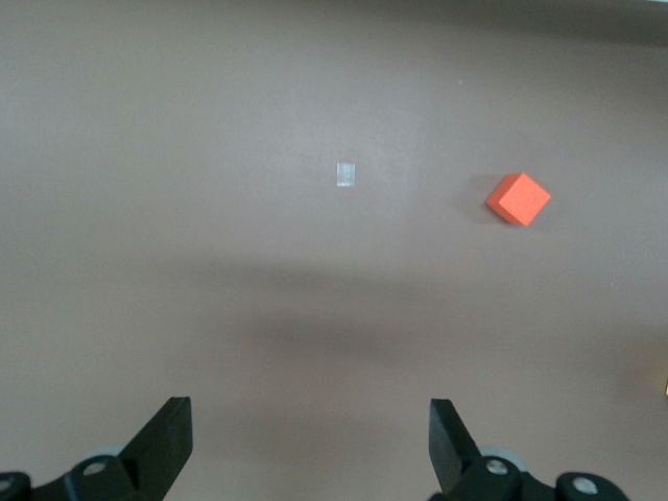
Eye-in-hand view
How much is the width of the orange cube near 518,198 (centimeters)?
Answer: About 6.1 centimeters across.
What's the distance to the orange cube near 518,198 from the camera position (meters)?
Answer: Maybe 0.512 meters.
